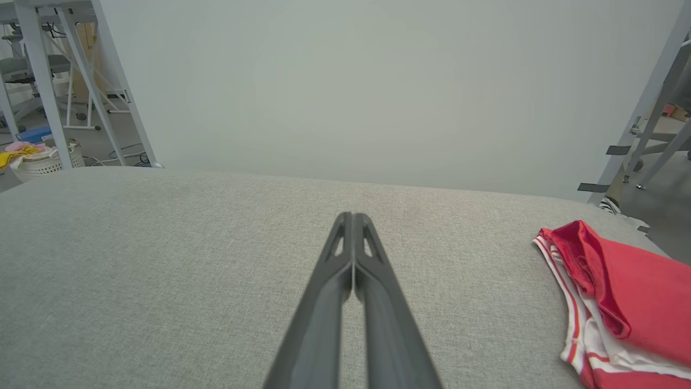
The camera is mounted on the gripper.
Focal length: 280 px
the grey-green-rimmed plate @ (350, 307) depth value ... Not in the image.
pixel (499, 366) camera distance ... 204 millimeters.
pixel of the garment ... (629, 307)
